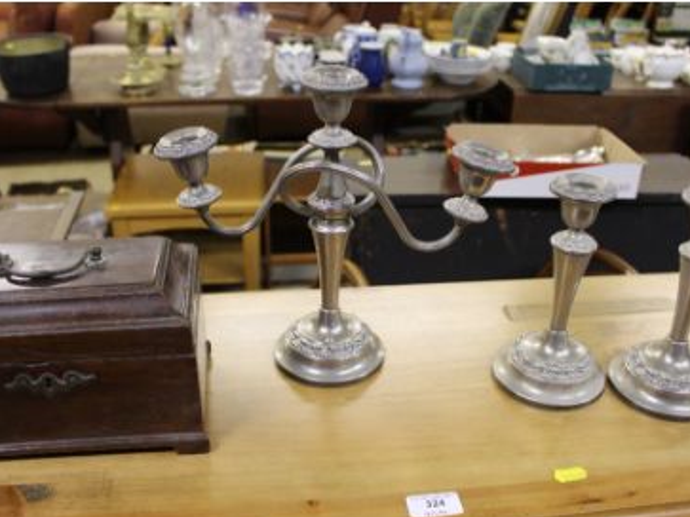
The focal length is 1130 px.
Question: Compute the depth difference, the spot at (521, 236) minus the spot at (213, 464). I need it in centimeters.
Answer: 64

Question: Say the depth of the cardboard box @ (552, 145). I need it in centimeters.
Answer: 200

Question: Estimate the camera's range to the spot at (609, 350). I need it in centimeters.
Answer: 145

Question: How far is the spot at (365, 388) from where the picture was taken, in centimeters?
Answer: 140

